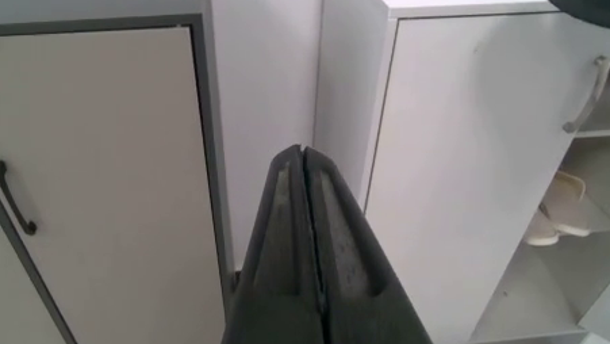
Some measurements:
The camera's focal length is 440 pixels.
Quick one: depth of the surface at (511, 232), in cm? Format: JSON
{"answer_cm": 58.8}
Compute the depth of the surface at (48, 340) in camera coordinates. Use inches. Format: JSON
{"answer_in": 22.7}
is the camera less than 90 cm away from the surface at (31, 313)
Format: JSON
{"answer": true}
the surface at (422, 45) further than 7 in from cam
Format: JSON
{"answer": true}
